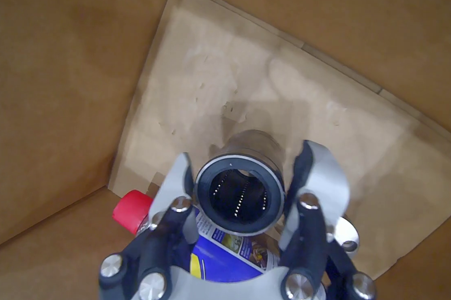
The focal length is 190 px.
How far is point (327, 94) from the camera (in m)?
0.140
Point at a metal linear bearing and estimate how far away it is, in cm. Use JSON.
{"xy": [238, 200], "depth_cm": 11.5}
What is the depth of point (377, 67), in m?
0.100
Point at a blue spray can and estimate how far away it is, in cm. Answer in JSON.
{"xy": [225, 259], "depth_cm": 14.2}
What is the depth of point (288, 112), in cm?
15.0
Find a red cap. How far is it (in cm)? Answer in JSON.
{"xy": [131, 207], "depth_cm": 16.2}
